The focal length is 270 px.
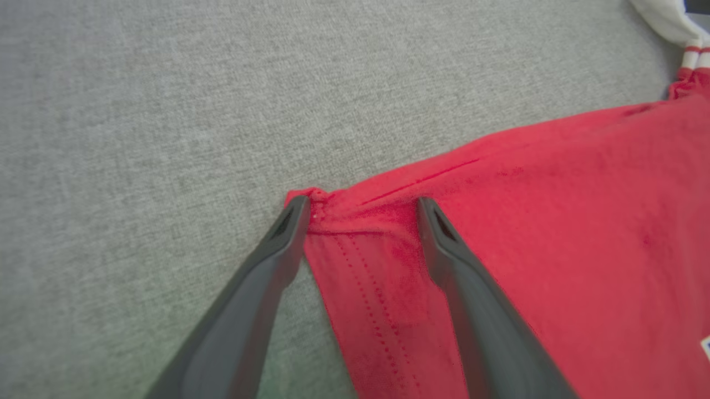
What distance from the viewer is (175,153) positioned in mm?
98

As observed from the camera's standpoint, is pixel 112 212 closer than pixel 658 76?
Yes

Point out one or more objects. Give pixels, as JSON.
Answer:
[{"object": "garment", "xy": [555, 233]}]

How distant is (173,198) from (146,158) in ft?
0.06

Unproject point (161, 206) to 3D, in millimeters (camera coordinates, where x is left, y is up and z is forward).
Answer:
(68, -7, 93)

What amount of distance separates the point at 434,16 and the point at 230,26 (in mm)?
102

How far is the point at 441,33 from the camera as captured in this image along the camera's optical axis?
0.14 metres

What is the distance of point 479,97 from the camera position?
0.437 feet

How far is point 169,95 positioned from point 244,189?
0.05 m

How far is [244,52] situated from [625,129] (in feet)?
0.64

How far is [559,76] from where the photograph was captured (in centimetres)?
14.9

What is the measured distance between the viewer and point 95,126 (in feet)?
0.31

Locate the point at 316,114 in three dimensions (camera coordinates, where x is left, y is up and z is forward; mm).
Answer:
(17, 31, 114)

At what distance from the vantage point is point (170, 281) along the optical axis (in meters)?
0.09

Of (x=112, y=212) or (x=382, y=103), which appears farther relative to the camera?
(x=382, y=103)

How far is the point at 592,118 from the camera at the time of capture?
14.3 centimetres

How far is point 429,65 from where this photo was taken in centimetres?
13.2
